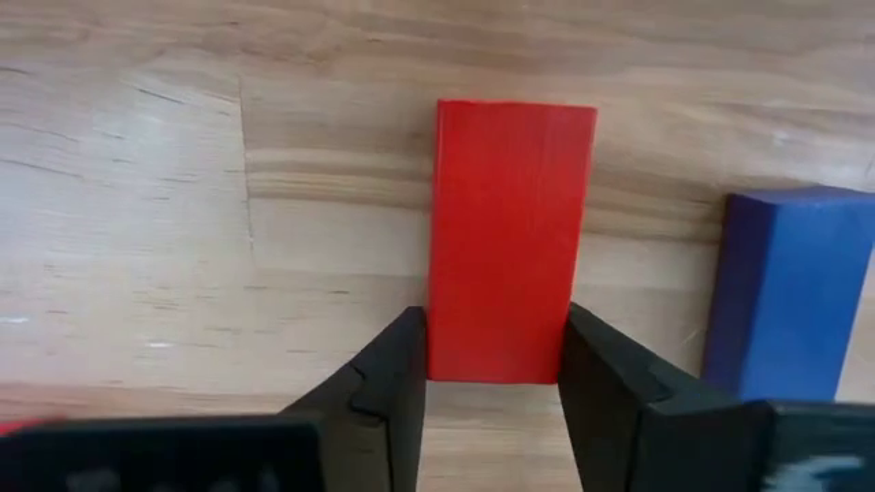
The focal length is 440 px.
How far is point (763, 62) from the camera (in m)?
0.096
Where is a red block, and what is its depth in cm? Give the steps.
Pixel: (509, 234)
Edge pixels: (501, 383), (517, 103)
Size in the image = sqrt((517 - 501)**2 + (383 - 103)**2) = 280 px
Real size ~ 5.9 cm
Depth = focal length * real size / size in the image = 440 * 5.9 / 280 = 9.3 cm
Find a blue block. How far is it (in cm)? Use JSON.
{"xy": [792, 286], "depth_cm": 9.6}
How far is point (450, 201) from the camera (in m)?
0.088
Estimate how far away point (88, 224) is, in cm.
10.2
